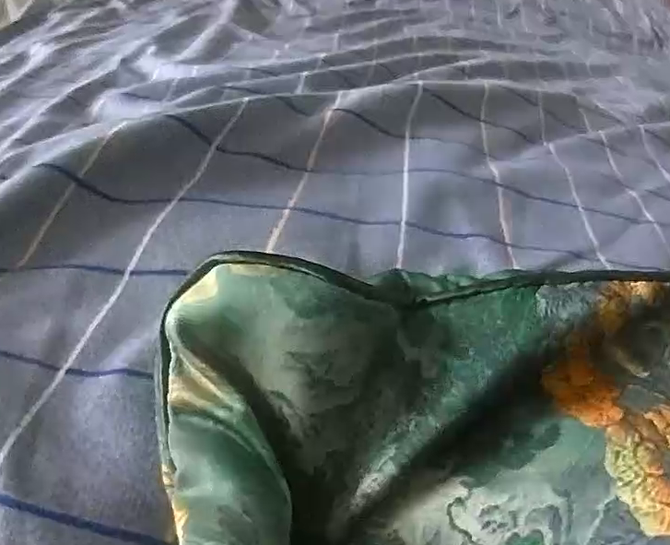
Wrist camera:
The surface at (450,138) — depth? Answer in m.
0.31
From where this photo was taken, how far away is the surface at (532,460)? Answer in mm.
127
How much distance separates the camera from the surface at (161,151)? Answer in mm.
242
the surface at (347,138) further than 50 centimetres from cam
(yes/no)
No
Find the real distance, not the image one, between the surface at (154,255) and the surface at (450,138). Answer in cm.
19
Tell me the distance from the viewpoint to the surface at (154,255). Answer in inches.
8
